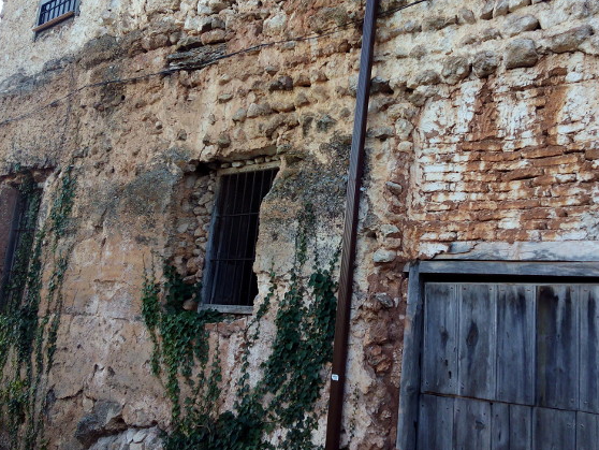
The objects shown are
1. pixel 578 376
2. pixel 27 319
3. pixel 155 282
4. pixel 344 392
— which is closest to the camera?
pixel 578 376

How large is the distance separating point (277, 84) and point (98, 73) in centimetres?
267

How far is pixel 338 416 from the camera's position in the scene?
13.8ft

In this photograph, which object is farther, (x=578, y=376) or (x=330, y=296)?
(x=330, y=296)

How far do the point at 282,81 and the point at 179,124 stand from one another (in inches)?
50.2

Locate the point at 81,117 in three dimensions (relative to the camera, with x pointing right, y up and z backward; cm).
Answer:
(-229, 113, -703)

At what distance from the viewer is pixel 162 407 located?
211 inches

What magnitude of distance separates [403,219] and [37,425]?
4.13 meters

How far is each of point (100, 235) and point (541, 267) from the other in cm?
422

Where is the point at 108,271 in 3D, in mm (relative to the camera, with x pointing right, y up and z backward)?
(-1728, -416, -6132)

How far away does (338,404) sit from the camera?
4.21 metres

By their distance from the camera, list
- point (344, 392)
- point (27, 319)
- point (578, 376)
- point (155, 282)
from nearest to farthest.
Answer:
point (578, 376), point (344, 392), point (155, 282), point (27, 319)

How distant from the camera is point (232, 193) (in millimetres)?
5787

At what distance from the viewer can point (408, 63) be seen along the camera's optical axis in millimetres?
4389

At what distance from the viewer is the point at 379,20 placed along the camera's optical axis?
15.1 ft

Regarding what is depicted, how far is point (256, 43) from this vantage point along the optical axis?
5490 millimetres

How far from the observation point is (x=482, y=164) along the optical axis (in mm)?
3945

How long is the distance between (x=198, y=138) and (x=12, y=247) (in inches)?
133

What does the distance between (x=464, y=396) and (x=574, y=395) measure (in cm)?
65

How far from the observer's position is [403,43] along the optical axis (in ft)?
14.6

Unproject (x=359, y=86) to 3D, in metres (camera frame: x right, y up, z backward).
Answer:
(0.41, 0.95, -4.47)

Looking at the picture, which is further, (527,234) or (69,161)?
(69,161)
